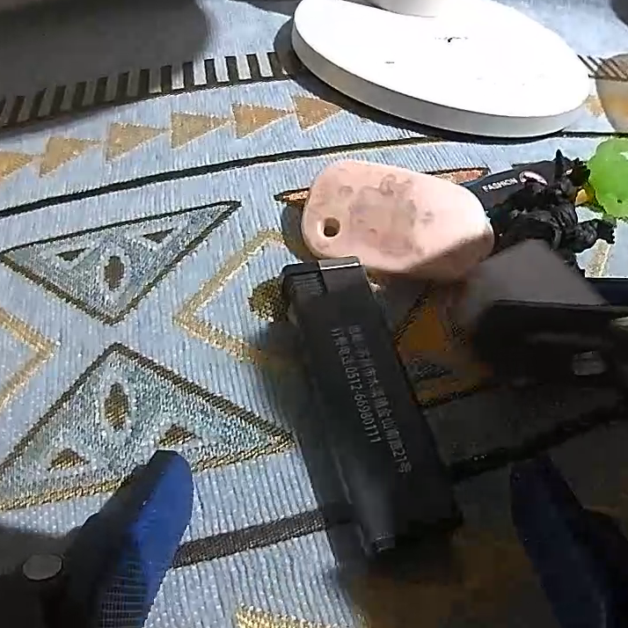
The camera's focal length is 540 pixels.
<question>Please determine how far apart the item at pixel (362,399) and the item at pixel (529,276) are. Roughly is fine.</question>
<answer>Roughly 6 cm</answer>
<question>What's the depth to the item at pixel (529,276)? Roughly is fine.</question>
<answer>Roughly 14 cm</answer>
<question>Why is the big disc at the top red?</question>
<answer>It isn't red; it's white.</answer>
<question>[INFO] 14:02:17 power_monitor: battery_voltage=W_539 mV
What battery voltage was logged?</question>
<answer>W_539 mV</answer>
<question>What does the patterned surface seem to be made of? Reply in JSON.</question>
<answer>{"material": "woven fabric"}</answer>
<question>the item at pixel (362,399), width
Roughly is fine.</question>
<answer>Roughly 2 cm</answer>
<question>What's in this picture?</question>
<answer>A black object with printed text lies between blue-tipped gripper fingers on a patterned cloth, near a pale pink rounded piece with a hole, a white disc and something bright green.</answer>
